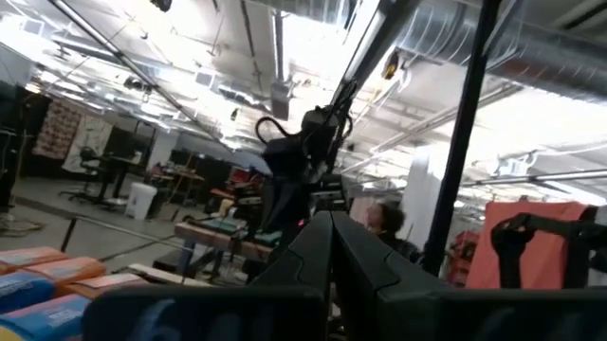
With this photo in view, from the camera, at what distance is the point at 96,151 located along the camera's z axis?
16.248 feet

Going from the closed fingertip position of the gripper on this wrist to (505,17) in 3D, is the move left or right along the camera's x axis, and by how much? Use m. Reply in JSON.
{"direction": "right", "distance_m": 0.489}

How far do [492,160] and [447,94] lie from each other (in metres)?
1.749

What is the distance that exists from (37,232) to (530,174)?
6.116 metres

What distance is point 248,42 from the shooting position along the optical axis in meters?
3.951

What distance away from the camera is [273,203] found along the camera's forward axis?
437 millimetres

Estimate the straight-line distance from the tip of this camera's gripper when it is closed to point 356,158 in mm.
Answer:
5592

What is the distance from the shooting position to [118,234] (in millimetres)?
3991

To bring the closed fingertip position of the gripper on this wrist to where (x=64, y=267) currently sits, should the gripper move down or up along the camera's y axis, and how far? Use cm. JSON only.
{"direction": "down", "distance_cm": 8.0}

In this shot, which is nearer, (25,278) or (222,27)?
(25,278)

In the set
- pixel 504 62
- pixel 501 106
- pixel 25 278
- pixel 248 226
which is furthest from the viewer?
pixel 501 106

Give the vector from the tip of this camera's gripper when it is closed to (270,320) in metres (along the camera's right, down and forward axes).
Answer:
(-0.014, -0.002, -0.074)

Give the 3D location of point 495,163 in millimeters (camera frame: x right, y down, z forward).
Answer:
(2942, -148, 4713)

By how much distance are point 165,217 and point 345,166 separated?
328.8 cm

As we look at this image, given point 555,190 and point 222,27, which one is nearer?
point 222,27

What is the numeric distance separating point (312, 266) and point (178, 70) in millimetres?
5700

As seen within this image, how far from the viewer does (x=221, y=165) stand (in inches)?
214.66

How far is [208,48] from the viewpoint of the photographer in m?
4.324

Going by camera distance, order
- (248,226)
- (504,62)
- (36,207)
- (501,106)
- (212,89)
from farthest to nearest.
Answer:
(212,89) → (36,207) → (501,106) → (504,62) → (248,226)

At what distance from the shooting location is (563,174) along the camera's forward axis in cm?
401.5

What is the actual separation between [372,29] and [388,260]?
212.2 cm

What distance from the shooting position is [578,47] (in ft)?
7.239

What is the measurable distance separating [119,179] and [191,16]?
310.8 centimetres

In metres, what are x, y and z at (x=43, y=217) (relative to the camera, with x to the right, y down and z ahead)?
(-3.322, 0.564, 3.844)

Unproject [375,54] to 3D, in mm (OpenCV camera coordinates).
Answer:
(491, -835, 2153)

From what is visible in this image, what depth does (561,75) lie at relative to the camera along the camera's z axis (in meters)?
2.274
